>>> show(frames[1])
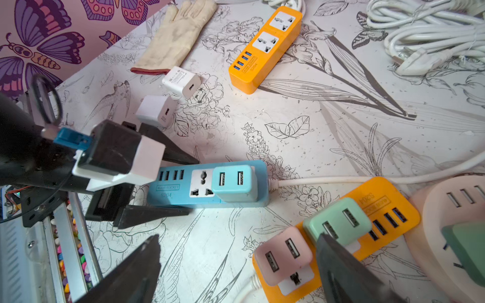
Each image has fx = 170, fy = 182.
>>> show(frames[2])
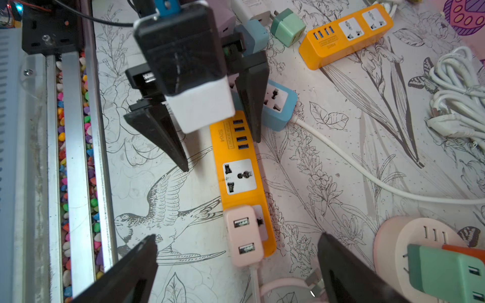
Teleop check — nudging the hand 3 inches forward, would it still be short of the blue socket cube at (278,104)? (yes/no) Yes.
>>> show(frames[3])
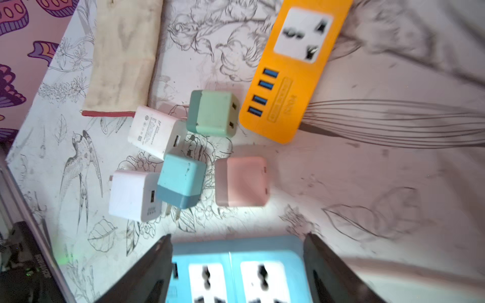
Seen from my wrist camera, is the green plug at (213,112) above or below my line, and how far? 1.7 inches up.
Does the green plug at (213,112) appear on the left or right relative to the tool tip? Left.
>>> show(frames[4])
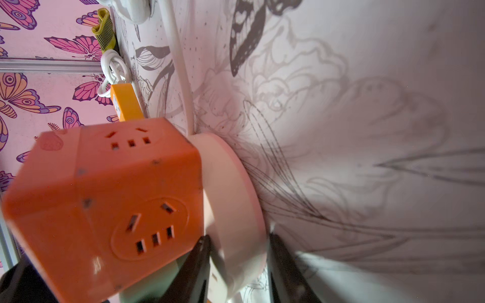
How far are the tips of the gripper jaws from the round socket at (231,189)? 1.2 inches.
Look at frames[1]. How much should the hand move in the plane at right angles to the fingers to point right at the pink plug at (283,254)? 1.3 inches right / 1.4 inches down.
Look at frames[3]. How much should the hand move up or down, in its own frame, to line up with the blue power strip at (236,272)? 2.2 inches down.
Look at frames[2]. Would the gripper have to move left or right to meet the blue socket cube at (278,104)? Right.
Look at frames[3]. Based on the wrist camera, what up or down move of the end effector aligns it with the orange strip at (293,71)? 3.1 inches up.
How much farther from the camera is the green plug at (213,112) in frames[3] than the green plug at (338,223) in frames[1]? 1.4 inches.
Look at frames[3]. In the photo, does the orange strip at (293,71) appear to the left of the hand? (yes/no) No.
